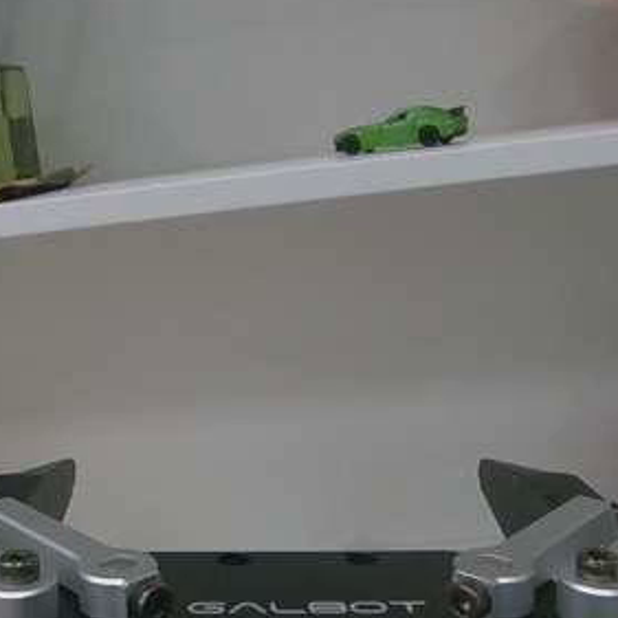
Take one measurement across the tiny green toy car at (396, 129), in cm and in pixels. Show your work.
Physical size ~ 8.1 cm
Endpoints: (335, 138), (468, 120)
Size in pixels = sqrt((468 - 335)**2 + (138 - 120)**2) = 134 px
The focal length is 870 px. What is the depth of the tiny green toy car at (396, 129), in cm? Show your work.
Depth = focal length * physical size / size in pixels = 870 * 8.1 / 134 = 52.6 cm
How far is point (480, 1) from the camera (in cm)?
66.4
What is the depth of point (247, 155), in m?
0.701
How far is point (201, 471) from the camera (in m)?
0.752
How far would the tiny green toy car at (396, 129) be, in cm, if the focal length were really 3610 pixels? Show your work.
Depth = focal length * physical size / size in pixels = 3610 * 8.1 / 134 = 218.2 cm
